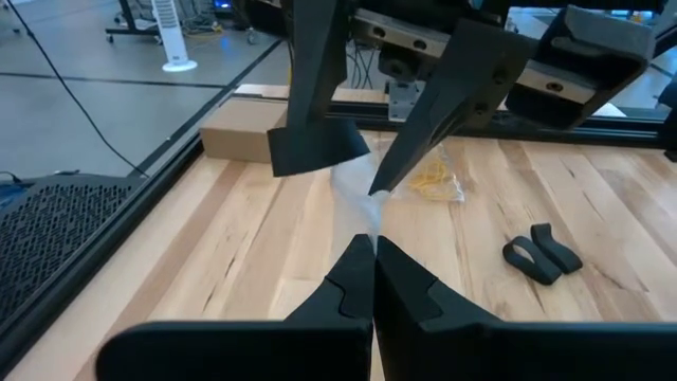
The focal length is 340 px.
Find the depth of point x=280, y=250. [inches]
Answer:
14.4 inches
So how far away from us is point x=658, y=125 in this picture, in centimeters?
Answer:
54.5 centimeters
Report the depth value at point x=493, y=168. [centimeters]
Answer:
49.2 centimeters
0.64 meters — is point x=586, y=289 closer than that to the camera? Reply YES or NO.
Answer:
YES
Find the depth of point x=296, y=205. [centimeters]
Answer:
42.5 centimeters
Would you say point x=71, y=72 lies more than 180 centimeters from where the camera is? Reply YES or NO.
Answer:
YES
